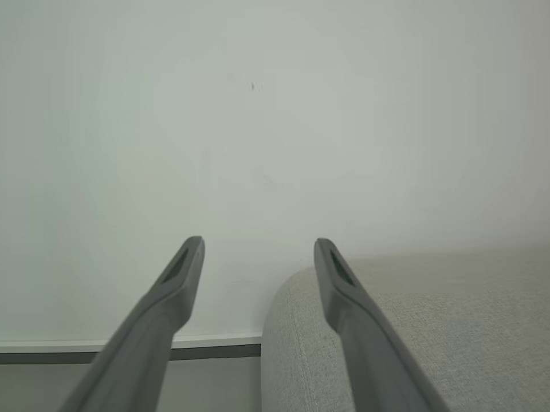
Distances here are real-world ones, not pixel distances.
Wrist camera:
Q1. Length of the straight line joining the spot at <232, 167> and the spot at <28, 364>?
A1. 702 mm

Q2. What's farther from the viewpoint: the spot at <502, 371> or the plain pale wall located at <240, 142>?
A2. The plain pale wall located at <240, 142>

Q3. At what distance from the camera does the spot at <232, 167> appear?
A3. 506 mm

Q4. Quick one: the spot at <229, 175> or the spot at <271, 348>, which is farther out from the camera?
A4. The spot at <229, 175>

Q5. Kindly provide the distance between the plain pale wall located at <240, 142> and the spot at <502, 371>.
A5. 445 mm

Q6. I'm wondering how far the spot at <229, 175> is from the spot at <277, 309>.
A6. 250 mm

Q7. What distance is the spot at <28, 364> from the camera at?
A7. 604 mm

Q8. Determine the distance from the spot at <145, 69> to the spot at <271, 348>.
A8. 456 mm

